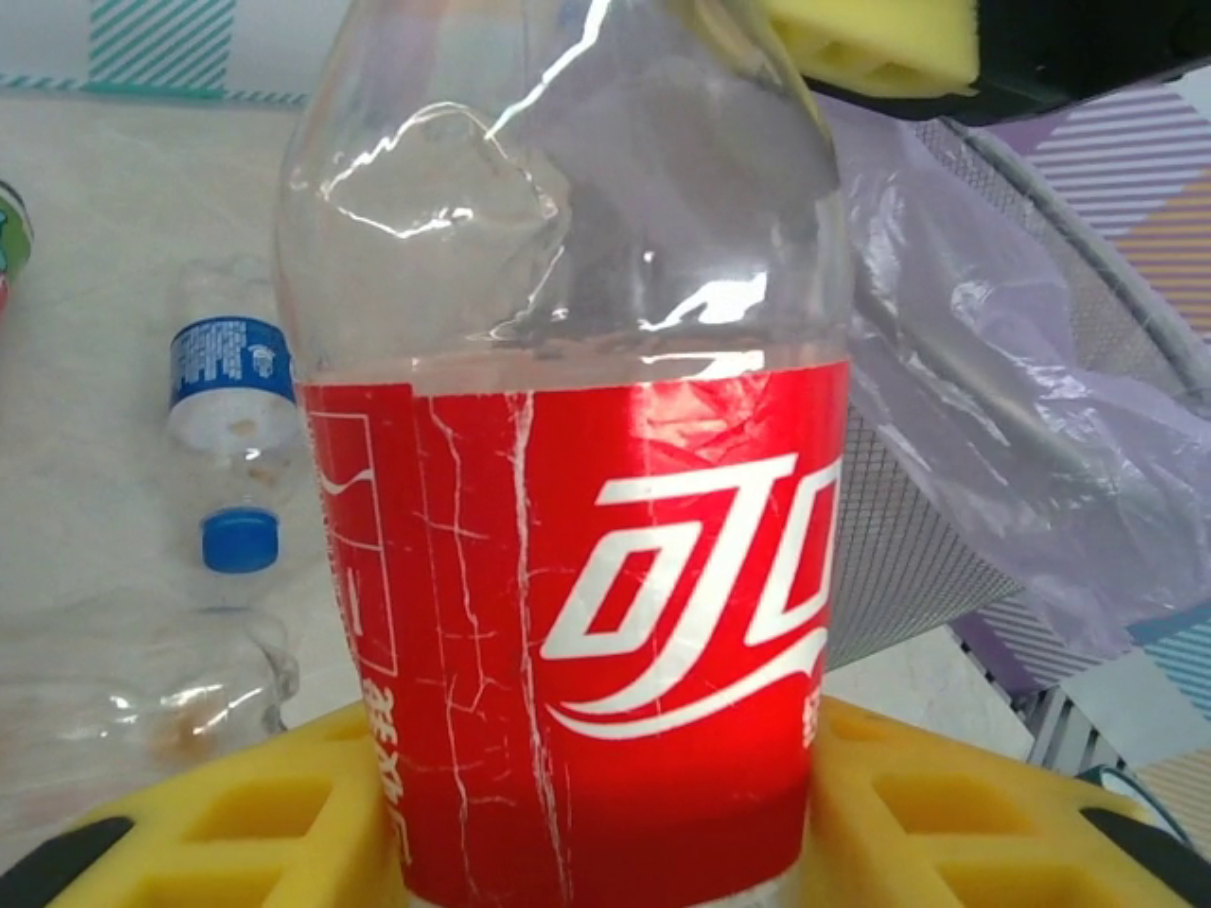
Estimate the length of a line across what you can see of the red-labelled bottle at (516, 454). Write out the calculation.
Actual span: about 4.5 cm
Edge pixels: (316, 454), (841, 454)
Span in pixels = 841 - 316 = 525 px
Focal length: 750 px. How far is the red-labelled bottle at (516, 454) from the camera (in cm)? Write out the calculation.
Depth = focal length * actual span / span in pixels = 750 * 4.5 / 525 = 6.4 cm
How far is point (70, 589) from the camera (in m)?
0.299
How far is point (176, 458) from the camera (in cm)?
35.4
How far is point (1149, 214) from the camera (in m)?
0.511
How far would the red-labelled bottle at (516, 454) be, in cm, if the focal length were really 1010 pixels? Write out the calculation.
Depth = focal length * actual span / span in pixels = 1010 * 4.5 / 525 = 8.7 cm
